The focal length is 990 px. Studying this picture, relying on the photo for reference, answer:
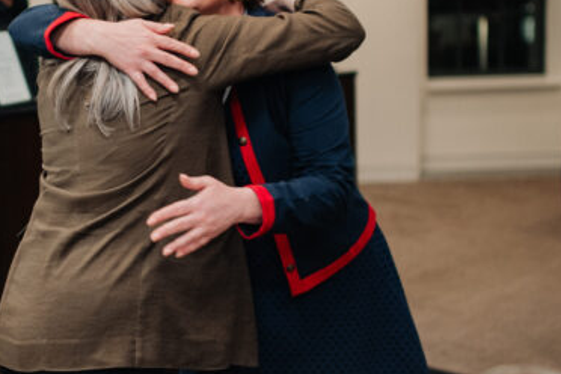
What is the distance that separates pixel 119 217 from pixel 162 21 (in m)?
0.35

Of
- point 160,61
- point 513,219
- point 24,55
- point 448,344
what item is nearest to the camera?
point 160,61

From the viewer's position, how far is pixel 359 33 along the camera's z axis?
182 cm

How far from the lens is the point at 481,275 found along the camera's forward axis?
536 cm

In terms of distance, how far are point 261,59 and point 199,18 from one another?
5.2 inches

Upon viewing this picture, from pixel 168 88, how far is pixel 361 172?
6688mm

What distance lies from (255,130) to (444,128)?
22.6 ft

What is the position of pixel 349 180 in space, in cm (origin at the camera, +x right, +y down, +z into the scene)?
(12, -1, 179)

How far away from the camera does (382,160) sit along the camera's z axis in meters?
8.29

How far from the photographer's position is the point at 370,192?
778cm

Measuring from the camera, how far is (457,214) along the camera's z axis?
6825 mm

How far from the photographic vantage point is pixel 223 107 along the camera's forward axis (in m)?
1.79

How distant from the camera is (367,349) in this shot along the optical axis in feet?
6.24

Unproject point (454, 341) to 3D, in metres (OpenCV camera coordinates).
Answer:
(0.74, 0.66, 4.34)

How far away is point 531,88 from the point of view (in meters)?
8.57

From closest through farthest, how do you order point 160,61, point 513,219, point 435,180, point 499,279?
point 160,61, point 499,279, point 513,219, point 435,180

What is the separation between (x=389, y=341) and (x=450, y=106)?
678 cm

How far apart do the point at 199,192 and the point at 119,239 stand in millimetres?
170

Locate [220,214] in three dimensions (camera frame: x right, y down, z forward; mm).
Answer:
(-94, 44, 1568)

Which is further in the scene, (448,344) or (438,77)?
(438,77)

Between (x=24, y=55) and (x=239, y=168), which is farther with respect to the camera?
(x=24, y=55)

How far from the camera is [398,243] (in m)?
6.04

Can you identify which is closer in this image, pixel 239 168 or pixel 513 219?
pixel 239 168
